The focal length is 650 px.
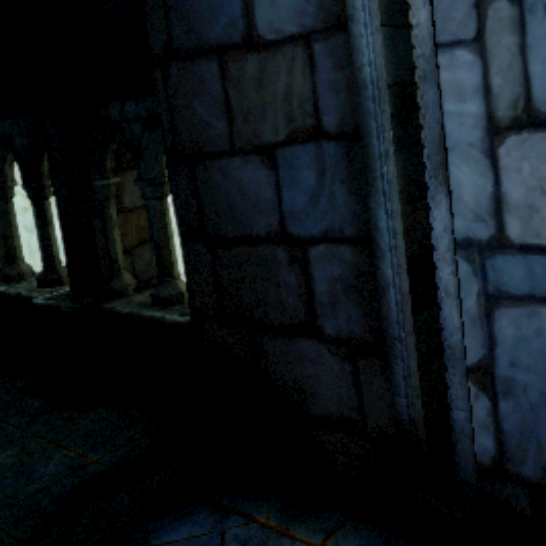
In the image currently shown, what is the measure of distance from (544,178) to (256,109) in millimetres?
1404

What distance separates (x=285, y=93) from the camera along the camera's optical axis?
112 inches

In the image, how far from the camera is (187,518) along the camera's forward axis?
3.34m

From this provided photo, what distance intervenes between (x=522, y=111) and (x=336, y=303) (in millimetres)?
1234

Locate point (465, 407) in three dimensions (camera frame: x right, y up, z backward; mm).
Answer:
(775, -523, -2600)

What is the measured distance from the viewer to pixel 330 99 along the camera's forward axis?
2.67m

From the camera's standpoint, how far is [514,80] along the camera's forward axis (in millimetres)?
2093

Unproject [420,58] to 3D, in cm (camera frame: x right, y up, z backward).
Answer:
(55, 81, -231)

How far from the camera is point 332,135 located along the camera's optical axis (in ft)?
8.91

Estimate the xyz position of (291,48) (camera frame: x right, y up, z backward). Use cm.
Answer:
(9, 98, -276)

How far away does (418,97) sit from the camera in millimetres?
2413

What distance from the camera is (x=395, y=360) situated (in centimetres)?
279

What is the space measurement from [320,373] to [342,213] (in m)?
0.81

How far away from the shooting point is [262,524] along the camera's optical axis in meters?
3.17

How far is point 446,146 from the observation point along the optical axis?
2.35 metres

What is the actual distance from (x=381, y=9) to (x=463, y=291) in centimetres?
115

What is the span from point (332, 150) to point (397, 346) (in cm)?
88
